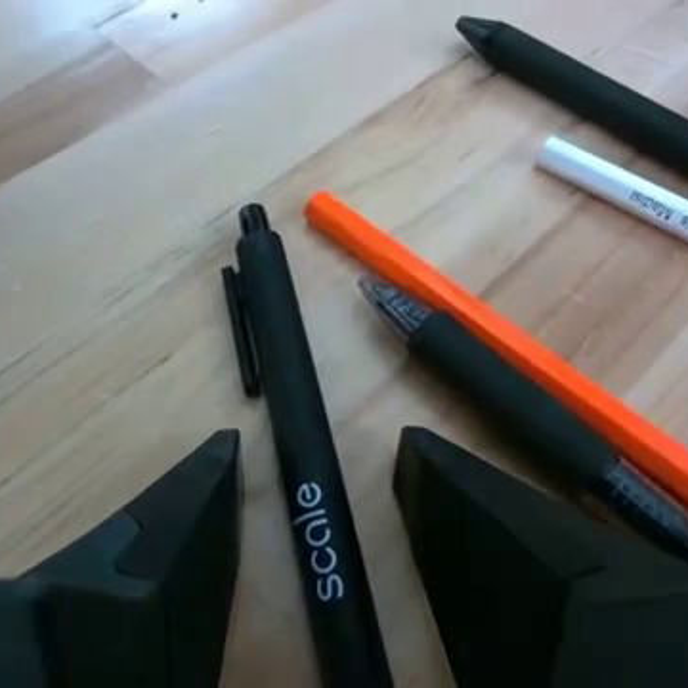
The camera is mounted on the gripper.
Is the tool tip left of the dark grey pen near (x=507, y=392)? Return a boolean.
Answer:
True
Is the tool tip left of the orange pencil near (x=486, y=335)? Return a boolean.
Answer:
True
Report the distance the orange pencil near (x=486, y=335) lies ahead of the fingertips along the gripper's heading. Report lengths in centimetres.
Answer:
1.2 centimetres from the fingertips.
